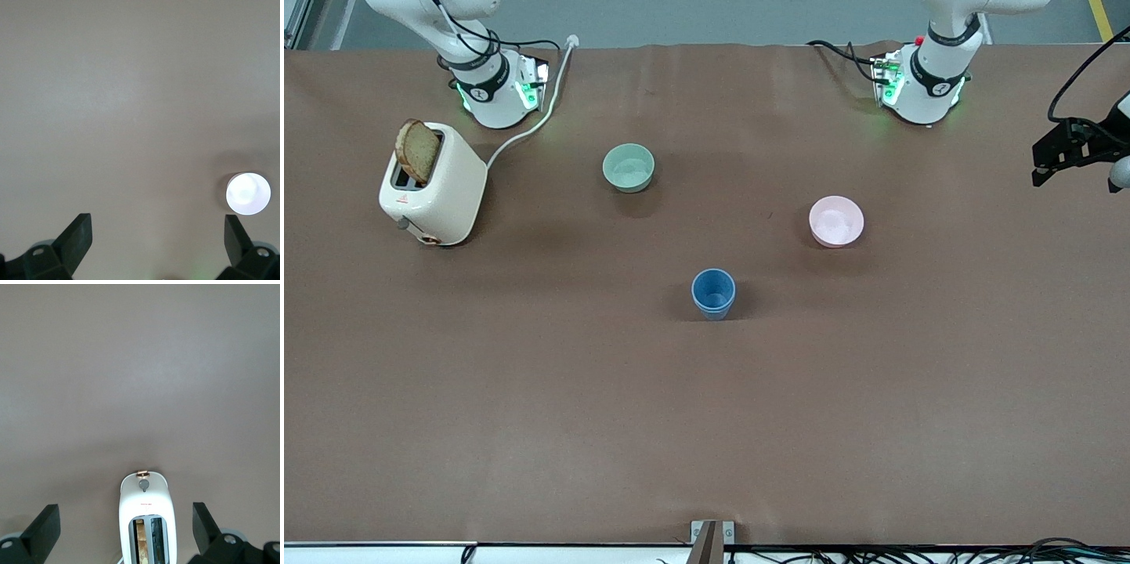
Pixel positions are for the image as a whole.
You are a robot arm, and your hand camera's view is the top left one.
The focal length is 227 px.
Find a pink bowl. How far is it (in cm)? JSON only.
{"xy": [248, 193], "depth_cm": 63.9}
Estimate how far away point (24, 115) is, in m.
0.623
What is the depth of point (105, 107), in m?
0.615
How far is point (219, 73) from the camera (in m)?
0.596
